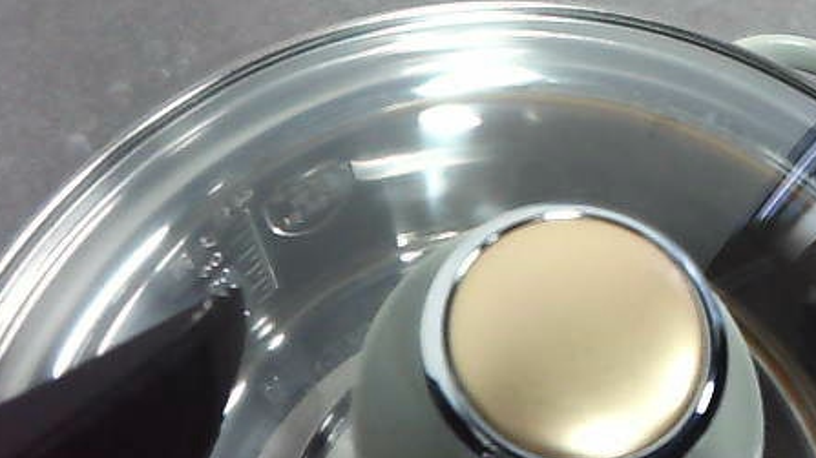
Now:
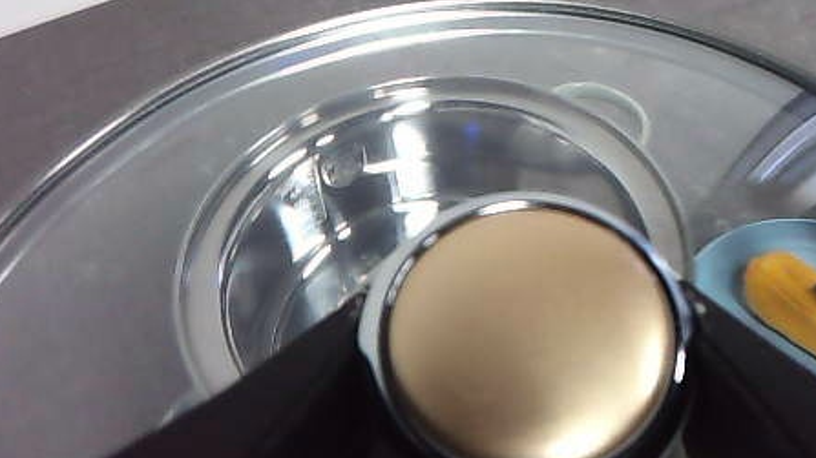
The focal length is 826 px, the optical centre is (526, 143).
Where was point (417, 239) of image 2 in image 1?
moved
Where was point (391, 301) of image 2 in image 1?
moved
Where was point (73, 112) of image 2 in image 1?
out of view
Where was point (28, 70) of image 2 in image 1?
out of view
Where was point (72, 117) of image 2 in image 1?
out of view
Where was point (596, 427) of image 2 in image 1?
moved
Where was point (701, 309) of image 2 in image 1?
on the gripper
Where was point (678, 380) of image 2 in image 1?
on the gripper
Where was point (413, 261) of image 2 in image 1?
moved
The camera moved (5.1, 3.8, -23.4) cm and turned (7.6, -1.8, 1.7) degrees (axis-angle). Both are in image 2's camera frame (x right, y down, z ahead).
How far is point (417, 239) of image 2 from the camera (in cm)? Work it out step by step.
In image 1: it moved, so can't triangulate
Depth by eye ≈ 11.4 cm
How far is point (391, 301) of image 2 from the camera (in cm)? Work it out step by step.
In image 1: it moved, so can't triangulate
Depth by eye ≈ 10.7 cm
